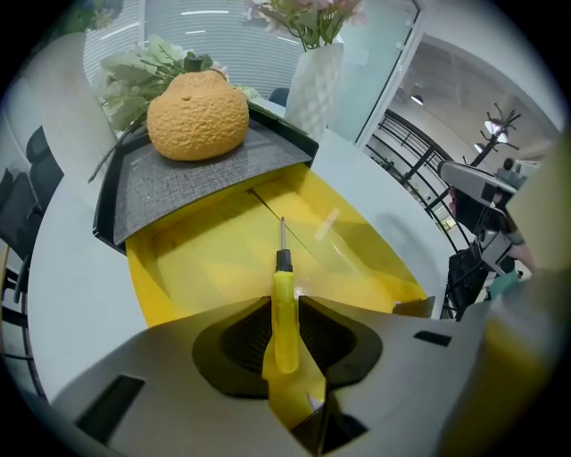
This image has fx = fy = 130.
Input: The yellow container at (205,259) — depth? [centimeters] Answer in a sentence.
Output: The camera is separated from the yellow container at (205,259) by 11.8 centimeters.
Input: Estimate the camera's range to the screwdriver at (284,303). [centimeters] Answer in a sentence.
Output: The camera is separated from the screwdriver at (284,303) by 10.6 centimeters.
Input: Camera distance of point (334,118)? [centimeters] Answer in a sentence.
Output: Point (334,118) is at a depth of 140.5 centimeters.
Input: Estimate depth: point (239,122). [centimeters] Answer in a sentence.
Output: Measured from the camera, point (239,122) is 9.4 centimeters away.
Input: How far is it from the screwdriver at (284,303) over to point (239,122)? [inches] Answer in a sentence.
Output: Point (239,122) lies at a distance from the screwdriver at (284,303) of about 6.3 inches.
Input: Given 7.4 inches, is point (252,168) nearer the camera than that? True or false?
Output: True
